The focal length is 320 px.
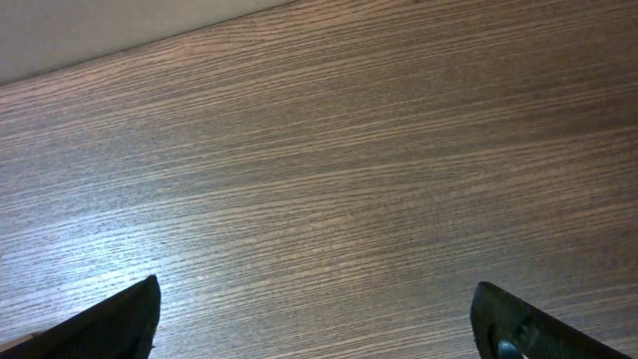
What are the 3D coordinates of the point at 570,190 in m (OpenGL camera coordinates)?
(0.155, -0.008, -0.194)

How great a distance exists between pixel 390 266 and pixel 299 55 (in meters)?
0.145

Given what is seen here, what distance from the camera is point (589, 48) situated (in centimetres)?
20.4

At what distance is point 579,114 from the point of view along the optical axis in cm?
19.9

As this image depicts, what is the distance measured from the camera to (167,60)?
215mm

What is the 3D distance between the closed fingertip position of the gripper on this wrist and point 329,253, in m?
0.102

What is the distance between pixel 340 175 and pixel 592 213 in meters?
0.153

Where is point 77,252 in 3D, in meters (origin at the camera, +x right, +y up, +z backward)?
(-0.151, -0.047, -0.203)

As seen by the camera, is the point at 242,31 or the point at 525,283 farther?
the point at 242,31

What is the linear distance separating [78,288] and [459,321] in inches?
9.19

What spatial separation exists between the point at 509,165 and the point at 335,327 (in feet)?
0.475

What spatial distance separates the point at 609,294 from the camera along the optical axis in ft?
0.613

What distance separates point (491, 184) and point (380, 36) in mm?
118

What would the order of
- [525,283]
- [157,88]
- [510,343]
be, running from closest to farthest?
[510,343] < [525,283] < [157,88]

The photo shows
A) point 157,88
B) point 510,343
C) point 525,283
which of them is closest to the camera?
point 510,343

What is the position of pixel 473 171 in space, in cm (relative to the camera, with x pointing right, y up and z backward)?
(9.6, 0.5, -19.8)

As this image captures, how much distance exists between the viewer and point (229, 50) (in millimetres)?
214

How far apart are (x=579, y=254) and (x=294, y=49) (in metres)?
0.216

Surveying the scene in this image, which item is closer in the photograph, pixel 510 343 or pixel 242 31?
pixel 510 343

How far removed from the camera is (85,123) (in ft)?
0.697

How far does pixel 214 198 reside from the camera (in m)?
0.203

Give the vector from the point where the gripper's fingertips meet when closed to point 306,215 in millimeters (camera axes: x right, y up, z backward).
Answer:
(-6, 12, -104)

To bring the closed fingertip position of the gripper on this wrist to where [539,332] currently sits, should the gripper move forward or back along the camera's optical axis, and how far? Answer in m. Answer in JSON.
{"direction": "back", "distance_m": 0.028}

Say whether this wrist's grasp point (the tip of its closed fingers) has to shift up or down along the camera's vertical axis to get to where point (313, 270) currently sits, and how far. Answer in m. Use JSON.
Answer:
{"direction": "down", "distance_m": 0.021}

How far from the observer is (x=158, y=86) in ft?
0.699

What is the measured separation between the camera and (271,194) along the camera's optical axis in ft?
0.662
